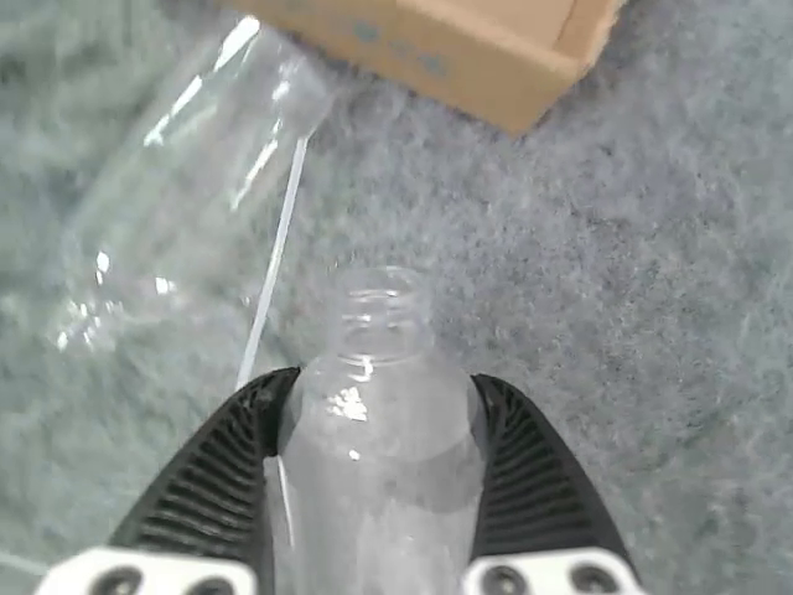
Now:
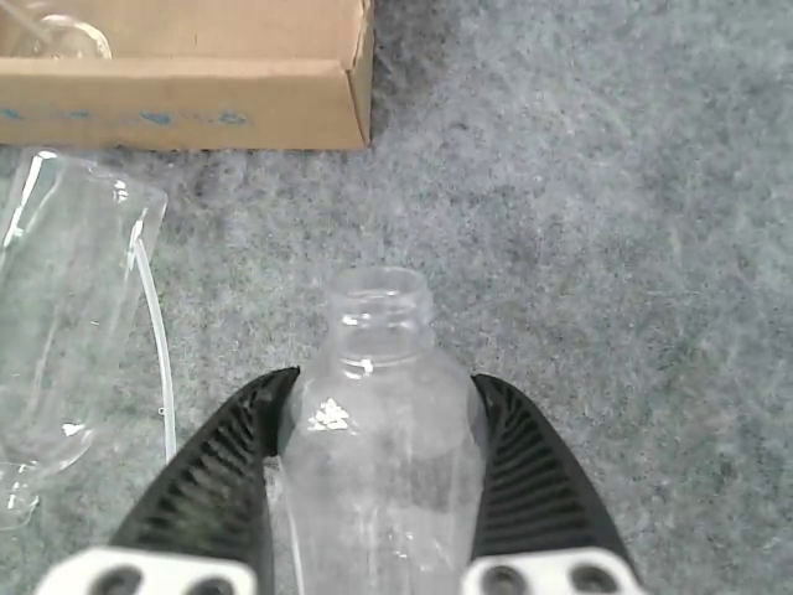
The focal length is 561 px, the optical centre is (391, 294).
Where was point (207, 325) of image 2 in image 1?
[314, 238]
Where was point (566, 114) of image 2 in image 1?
[701, 179]
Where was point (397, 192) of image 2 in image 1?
[529, 187]
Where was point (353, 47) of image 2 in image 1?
[589, 55]
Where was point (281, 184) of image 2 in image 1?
[430, 136]
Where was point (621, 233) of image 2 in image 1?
[702, 300]
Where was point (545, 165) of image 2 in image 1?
[664, 215]
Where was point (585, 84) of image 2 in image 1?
[727, 160]
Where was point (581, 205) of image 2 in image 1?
[679, 262]
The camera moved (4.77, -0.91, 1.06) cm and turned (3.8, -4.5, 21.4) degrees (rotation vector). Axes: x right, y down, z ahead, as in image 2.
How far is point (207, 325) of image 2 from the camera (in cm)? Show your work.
Same point in image 1: (314, 238)
Lens distortion: small
With the camera's turn undone = (314, 238) rotated by (-3.8, 4.5, -21.4) degrees = (350, 298)
Parallax in x = 350 − 207 = 143 px
Pixels from centre = 350 − 391 = -41 px
Depth = (focal length × move right − pixels from centre × move ahead) ÷ parallax = (561 × 4.77 − (-41) × 1.06) ÷ 143 = (2675.97 − (-43.46)) ÷ 143 = 2719.43 ÷ 143 = 19.0 cm
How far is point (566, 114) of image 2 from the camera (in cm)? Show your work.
Same point in image 1: (701, 179)
Lens distortion: small
With the camera's turn undone = (701, 179) rotated by (-3.8, 4.5, -21.4) degrees = (694, 97)
Parallax in x = 694 − 566 = 128 px
Pixels from centre = 694 − 391 = 303 px
Depth = (focal length × move right − pixels from centre × move ahead) ÷ parallax = (561 × 4.77 − 303 × 1.06) ÷ 128 = (2675.97 − 321.18) ÷ 128 = 2354.79 ÷ 128 = 18.4 cm
